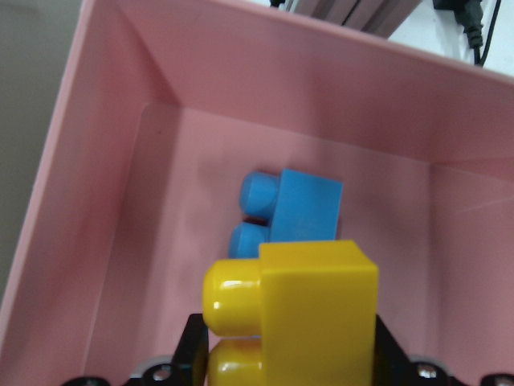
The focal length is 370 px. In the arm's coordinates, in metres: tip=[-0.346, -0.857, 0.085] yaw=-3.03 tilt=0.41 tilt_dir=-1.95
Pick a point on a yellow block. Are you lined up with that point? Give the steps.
Yellow block: at (292, 310)
Going straight down, the gripper lands at: (288, 328)
Error right in the picture ≈ -0.009 m
Error up in the picture ≈ 0.009 m
Picture right, in the arm's axes = (cos(yaw), sin(yaw)) = (cos(-3.03), sin(-3.03)) = (-0.994, -0.111)
Picture up, in the arm's axes = (-sin(yaw), cos(yaw)) = (0.111, -0.994)
Move = error right · picture right + error up · picture up = -0.009 · (-0.994, -0.111) + 0.009 · (0.111, -0.994) = (0.010, -0.008) m
Target = tip + move = (-0.346, -0.857) + (0.010, -0.008) = (-0.336, -0.865) m
Distance to move = √(0.010² + (-0.008)²) = 0.013 m
Lined up (within 0.02 m)? 0.013 < 0.02, so yes
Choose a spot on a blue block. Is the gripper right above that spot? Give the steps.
Blue block: at (302, 208)
Going straight down, the gripper lands at: (288, 328)
Error right in the picture ≈ 0.023 m
Error up in the picture ≈ 0.062 m
Picture right, in the arm's axes = (cos(yaw), sin(yaw)) = (cos(-3.03), sin(-3.03)) = (-0.994, -0.111)
Picture up, in the arm's axes = (-sin(yaw), cos(yaw)) = (0.111, -0.994)
Move = error right · picture right + error up · picture up = 0.023 · (-0.994, -0.111) + 0.062 · (0.111, -0.994) = (-0.016, -0.064) m
Target = tip + move = (-0.346, -0.857) + (-0.016, -0.064) = (-0.362, -0.921) m
Distance to move = √((-0.016)² + (-0.064)²) = 0.066 m
Lined up (within 0.02 m)? 0.066 ≥ 0.02, so no
